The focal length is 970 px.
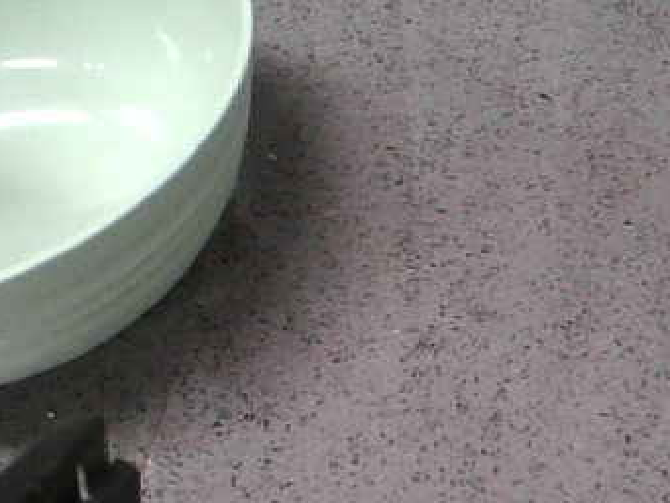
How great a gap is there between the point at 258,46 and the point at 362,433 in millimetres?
200

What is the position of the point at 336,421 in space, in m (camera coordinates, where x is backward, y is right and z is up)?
(-0.312, 0.001, -0.054)

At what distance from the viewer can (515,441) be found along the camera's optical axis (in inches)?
11.87

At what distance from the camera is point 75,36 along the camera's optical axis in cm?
38.2

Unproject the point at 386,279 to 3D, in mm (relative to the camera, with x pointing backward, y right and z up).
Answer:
(-346, 18, -10)

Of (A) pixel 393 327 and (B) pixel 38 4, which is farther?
(B) pixel 38 4

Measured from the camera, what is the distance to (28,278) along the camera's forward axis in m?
0.239

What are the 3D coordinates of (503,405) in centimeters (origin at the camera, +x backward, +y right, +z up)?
(-31.0, 5.4, -4.9)

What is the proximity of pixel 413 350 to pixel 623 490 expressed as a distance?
0.263ft

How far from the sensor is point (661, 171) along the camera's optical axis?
1.203 feet

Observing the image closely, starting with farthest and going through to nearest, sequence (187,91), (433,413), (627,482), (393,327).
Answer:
(187,91) → (393,327) → (433,413) → (627,482)

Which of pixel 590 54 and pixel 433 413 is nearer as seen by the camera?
pixel 433 413

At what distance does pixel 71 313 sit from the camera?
26.4 centimetres

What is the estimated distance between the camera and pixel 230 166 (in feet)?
0.992

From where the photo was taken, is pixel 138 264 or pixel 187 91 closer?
pixel 138 264

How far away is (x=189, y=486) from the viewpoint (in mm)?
303

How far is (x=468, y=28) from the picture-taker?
0.431 m

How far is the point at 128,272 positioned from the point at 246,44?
0.074 m

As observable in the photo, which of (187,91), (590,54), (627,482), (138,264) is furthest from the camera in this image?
(590,54)

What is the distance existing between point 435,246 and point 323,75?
0.107 meters

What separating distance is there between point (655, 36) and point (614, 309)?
151 mm

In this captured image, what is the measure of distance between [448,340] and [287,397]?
5.7cm

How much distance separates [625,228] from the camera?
350mm
